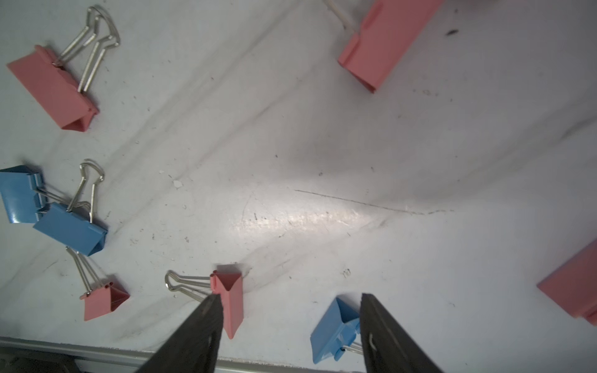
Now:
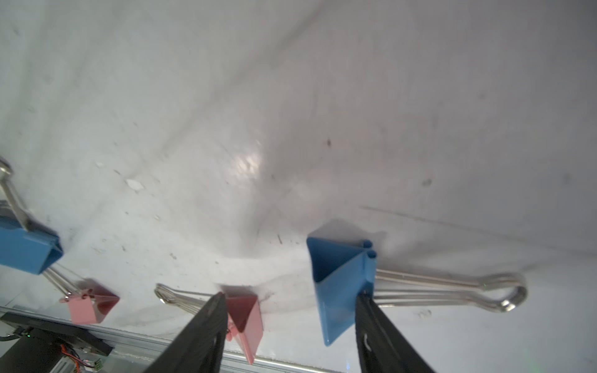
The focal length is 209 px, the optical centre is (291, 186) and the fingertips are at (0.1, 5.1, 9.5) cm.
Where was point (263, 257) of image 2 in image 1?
[245, 233]
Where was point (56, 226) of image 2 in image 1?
[110, 221]
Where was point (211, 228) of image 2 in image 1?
[216, 212]
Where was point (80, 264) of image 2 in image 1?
[112, 258]
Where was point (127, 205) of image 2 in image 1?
[168, 199]
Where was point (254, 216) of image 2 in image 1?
[242, 200]
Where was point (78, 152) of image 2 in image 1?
[152, 165]
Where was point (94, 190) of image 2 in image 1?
[151, 189]
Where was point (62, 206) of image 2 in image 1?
[123, 203]
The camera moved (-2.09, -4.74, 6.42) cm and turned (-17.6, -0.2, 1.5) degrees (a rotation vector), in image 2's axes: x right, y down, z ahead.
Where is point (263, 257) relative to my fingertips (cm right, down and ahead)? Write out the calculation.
Same point in image 1: (245, 233)
Lens distortion: small
With the camera's turn undone = (245, 233) rotated by (17.6, 0.2, -1.5) degrees = (247, 169)
Parallax in y = 169 - 257 = -88 px
Pixels from centre = 169 - 186 = -17 px
Depth = (focal length · move down - pixels from centre · move ahead) / parallax = (209 · (-4.74) - (-17) · 6.42) / (-88) = (-990.66 - (-109.14)) / (-88) = -881.52 / (-88) = 10.0 cm
Right of the camera ≈ -1.3 cm
Down from the camera ≈ 3.2 cm
From the fingertips = (right, down, depth) - fingertips = (-1.3, 3.2, 10.0) - (0.1, 5.1, 9.5) = (-1.4, -1.9, 0.5) cm
Between the fingers? maybe
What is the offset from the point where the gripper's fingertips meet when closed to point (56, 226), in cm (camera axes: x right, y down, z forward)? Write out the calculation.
Same point in image 1: (110, 221)
Lens distortion: small
With the camera's turn undone = (110, 221) rotated by (17.6, 0.2, -1.5) degrees = (113, 161)
Parallax in y = 161 - 226 = -65 px
Pixels from centre = 161 - 186 = -25 px
Depth = (focal length · move down - pixels from centre · move ahead) / parallax = (209 · (-4.74) - (-25) · 6.42) / (-65) = (-990.66 - (-160.5)) / (-65) = -830.16 / (-65) = 12.8 cm
Right of the camera = (x - centre x) · depth / focal length = (56 - 291) · 12.8 / 209 = -14.4 cm
Down from the camera = (y - centre y) · depth / focal length = (226 - 186) · 12.8 / 209 = 2.4 cm
From the fingertips = (right, down, depth) - fingertips = (-14.4, 2.4, 12.8) - (0.1, 5.1, 9.5) = (-14.5, -2.7, 3.3) cm
Between the fingers? no
